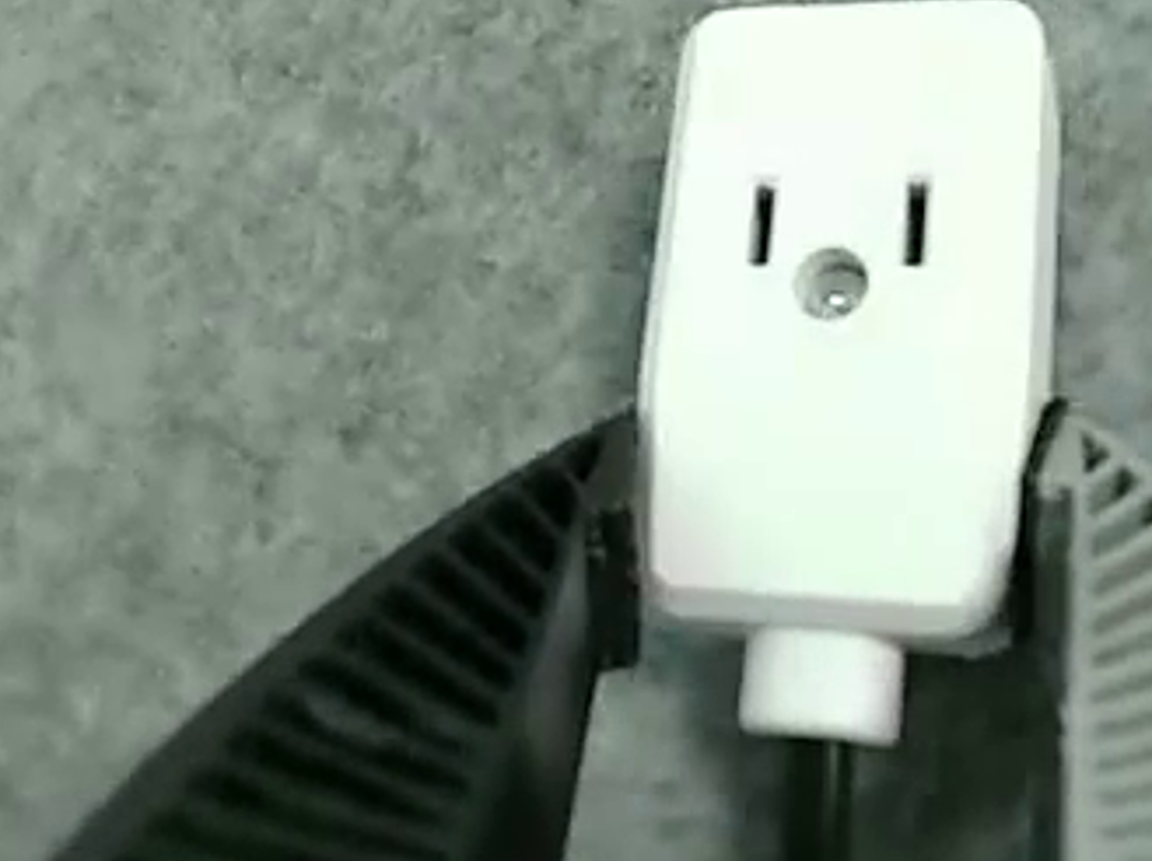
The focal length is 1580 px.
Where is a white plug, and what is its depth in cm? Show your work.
Location: (842, 383)
Opposite edges: (823, 737), (869, 3)
Apparent span = √((869 - 823)² + (737 - 3)²) = 735 px
Physical span ≈ 5.6 cm
Depth = focal length · physical span / apparent span = 1580 · 5.6 / 735 = 12.0 cm
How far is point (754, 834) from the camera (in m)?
0.124
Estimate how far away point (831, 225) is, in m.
0.121
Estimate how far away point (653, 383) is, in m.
0.122
